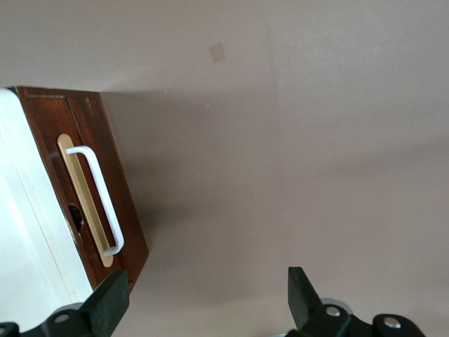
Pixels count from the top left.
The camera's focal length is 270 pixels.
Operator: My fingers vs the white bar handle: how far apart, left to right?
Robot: 181mm left
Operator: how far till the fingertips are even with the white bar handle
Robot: 221mm
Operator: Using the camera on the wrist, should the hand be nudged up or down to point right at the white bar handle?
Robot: up
